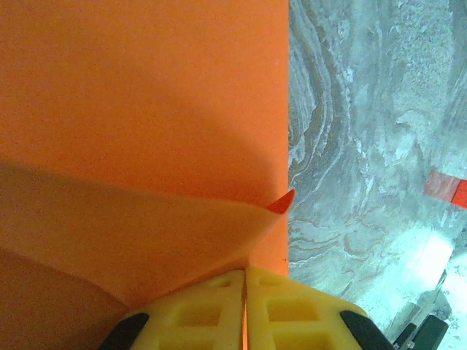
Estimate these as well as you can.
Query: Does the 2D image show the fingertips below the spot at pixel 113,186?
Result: yes
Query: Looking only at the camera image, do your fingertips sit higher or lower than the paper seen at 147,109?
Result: lower
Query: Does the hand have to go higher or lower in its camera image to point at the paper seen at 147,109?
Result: up
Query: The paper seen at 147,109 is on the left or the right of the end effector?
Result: left
